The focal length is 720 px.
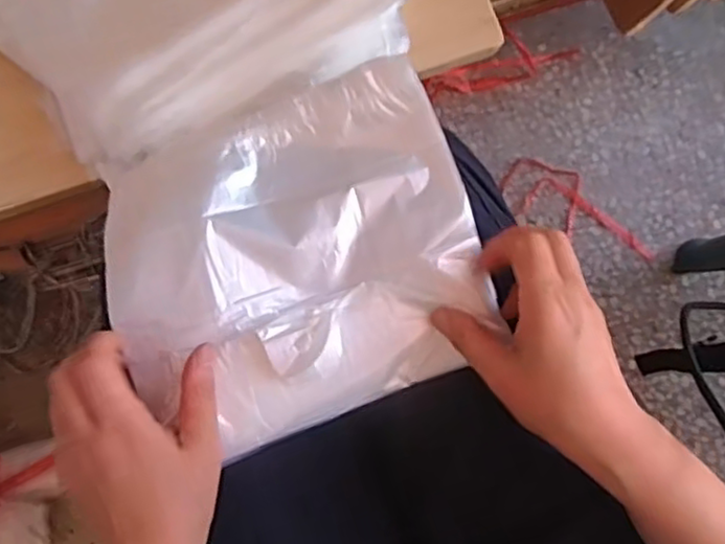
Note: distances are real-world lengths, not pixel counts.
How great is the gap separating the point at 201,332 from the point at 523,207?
0.579 m

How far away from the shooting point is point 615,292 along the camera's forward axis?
2.940ft

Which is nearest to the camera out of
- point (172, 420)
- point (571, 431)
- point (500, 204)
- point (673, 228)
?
point (571, 431)

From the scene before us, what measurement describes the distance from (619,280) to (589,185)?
0.422ft

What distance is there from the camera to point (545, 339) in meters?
0.381

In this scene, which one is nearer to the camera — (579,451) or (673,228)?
(579,451)

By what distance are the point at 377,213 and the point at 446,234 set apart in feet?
0.147

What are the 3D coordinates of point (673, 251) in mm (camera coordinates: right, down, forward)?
(396, -26, 911)

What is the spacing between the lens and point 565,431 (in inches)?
14.91

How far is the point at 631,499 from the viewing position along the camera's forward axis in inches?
14.60

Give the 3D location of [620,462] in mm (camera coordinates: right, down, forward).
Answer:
(134, 99, 370)

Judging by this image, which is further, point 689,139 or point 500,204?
point 689,139

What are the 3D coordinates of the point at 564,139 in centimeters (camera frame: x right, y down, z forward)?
(26.3, -17.2, 93.2)

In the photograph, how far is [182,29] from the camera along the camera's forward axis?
0.486m

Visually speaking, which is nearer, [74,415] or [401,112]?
[74,415]

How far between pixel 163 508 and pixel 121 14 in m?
0.330

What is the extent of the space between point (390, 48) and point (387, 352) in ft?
0.726

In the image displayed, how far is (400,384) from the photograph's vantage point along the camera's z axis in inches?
17.46

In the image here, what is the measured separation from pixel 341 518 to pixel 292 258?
0.547ft

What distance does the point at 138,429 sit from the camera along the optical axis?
0.393 m

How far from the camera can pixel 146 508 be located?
0.388 metres

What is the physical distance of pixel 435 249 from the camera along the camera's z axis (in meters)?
0.443

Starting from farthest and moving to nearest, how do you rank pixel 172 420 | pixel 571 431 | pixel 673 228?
pixel 673 228 > pixel 172 420 > pixel 571 431
